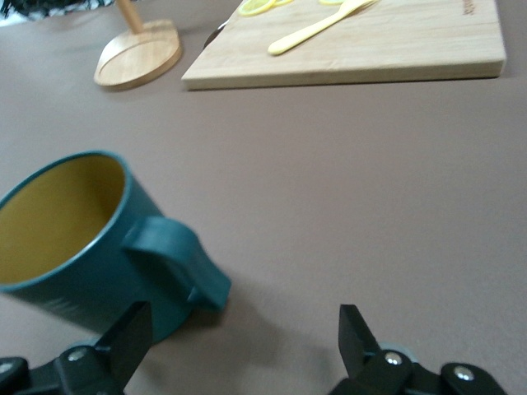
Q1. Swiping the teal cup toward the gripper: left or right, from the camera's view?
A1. right

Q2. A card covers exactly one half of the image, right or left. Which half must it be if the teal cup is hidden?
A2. left

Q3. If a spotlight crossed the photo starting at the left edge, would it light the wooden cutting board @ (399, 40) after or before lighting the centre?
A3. after

